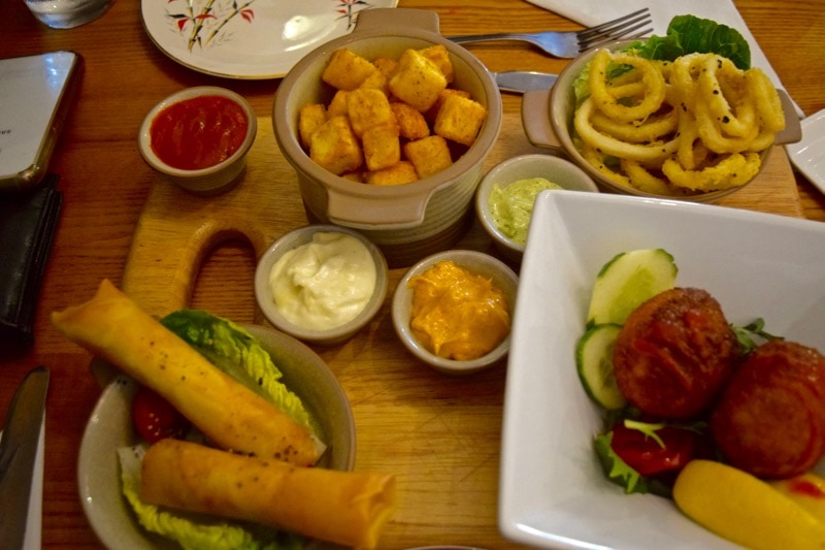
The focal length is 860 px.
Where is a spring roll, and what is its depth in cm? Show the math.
Pixel: (186, 379)
Endpoints: (70, 306), (311, 463)
Span in pixels = √((311 - 70)² + (463 - 306)²) = 288 px
True span ≈ 13.1 cm
Depth = focal length × true span / span in pixels = 860 × 13.1 / 288 = 39.1 cm
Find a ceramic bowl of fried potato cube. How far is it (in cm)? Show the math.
Pixel: (390, 132)
Endpoints: (369, 10), (413, 262)
Span in pixels = √((413 - 369)² + (262 - 10)²) = 256 px
True span ≈ 13.6 cm
Depth = focal length × true span / span in pixels = 860 × 13.6 / 256 = 45.7 cm
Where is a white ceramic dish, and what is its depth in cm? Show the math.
Pixel: (123, 434)
Endpoints: (77, 482), (337, 383)
Span in pixels = √((337 - 77)² + (482 - 383)²) = 278 px
True span ≈ 12.7 cm
Depth = focal length × true span / span in pixels = 860 × 12.7 / 278 = 39.3 cm
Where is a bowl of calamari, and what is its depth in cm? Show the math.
Pixel: (666, 112)
Endpoints: (522, 115), (794, 112)
Span in pixels = √((794 - 522)² + (115 - 112)²) = 272 px
True span ≈ 15.4 cm
Depth = focal length × true span / span in pixels = 860 × 15.4 / 272 = 48.7 cm
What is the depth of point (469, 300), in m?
0.437
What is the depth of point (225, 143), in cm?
50.1
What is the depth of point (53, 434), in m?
0.441
